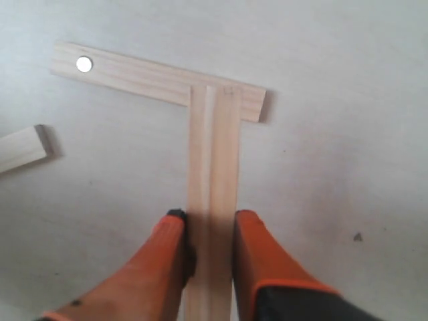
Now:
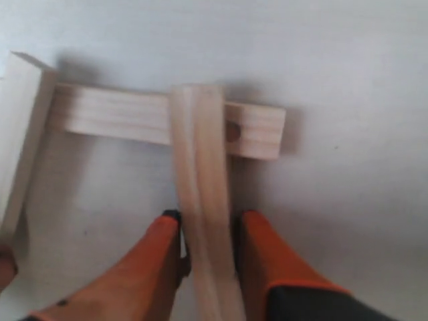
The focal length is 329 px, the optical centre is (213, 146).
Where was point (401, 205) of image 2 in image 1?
[320, 199]
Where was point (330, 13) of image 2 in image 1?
[298, 63]
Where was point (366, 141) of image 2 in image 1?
[306, 151]
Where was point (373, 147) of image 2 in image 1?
[309, 156]
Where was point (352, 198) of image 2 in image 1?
[290, 188]
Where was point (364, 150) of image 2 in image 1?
[303, 157]
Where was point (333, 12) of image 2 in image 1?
[300, 63]
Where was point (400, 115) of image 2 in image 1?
[329, 138]
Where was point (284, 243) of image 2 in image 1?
on the gripper
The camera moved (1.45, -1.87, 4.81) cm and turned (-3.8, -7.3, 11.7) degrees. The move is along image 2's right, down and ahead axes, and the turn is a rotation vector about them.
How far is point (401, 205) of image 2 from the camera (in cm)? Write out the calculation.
Same point in image 1: (320, 199)
Lens distortion: small
With the camera's turn undone = (320, 199) rotated by (3.8, 7.3, -11.7) degrees = (374, 151)
Disparity in y = 151 - 205 = -54 px
Pixels from centre = 151 - 146 = 5 px
Depth = (focal length · move down - pixels from centre · move ahead) / disparity = (329 · (-1.87) - 5 · 4.81) / (-54) = (-615.23 - 24.05) / (-54) = -639.28 / (-54) = 11.8 cm
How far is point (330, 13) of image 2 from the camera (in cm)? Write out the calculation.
Same point in image 1: (298, 63)
Lens distortion: small
With the camera's turn undone = (298, 63) rotated by (3.8, 7.3, -11.7) degrees = (324, 15)
Disparity in x = 324 - 330 = -6 px, too small to triangulate
Depth ≈ 10.7 cm
